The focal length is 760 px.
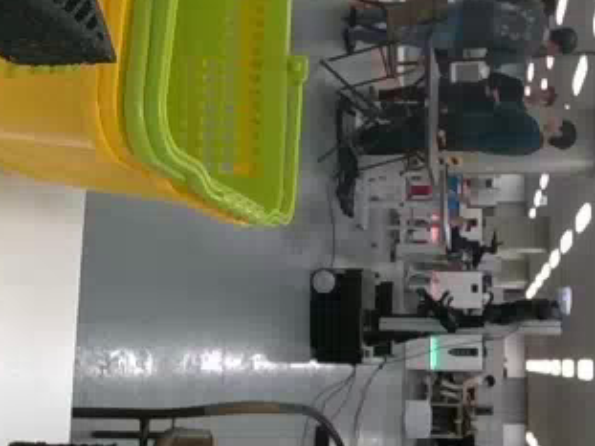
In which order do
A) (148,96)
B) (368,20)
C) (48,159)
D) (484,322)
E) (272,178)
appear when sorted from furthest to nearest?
(368,20), (484,322), (272,178), (48,159), (148,96)

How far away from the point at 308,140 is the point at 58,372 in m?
4.088

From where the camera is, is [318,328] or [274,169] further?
[318,328]

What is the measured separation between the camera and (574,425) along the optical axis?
27.439ft

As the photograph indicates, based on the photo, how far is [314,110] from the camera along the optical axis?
4890mm

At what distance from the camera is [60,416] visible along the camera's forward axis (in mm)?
689

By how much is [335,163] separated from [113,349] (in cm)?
337.8

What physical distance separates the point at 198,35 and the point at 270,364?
331.2 centimetres

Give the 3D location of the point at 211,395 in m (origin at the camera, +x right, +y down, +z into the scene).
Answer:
(-0.335, 0.685, 3.018)

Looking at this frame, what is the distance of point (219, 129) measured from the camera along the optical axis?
24.59 inches

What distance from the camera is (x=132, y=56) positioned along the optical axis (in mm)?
384

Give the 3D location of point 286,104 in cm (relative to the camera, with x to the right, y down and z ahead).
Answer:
(-0.8, -9.6, 62.0)

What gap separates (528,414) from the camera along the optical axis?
304.21 inches

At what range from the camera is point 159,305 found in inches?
102.03

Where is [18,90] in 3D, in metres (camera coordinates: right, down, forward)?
(-0.142, -0.067, 0.405)

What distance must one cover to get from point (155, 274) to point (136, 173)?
7.248 feet

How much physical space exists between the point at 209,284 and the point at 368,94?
3.122 m

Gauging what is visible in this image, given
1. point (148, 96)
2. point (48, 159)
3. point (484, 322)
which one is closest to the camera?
point (148, 96)

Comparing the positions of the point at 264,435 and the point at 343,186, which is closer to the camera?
the point at 264,435

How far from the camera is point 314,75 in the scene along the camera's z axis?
490.6 cm

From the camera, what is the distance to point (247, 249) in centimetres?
354.2

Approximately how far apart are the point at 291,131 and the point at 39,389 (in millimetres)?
308

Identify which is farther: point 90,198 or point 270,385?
point 270,385
